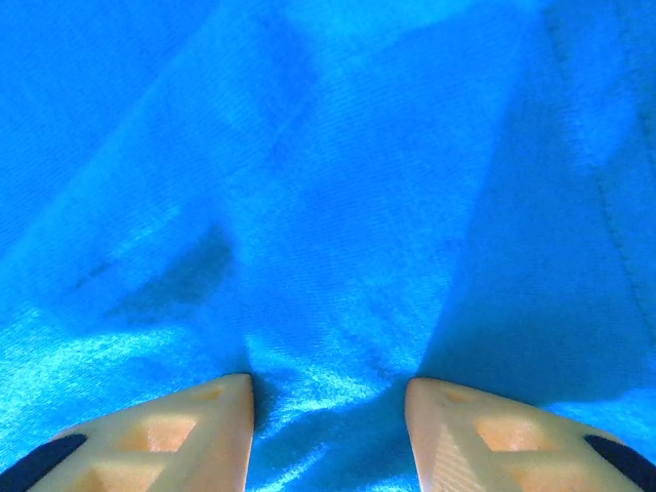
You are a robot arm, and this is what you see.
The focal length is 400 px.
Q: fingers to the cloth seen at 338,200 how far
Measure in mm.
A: Around 49 mm to the cloth seen at 338,200.
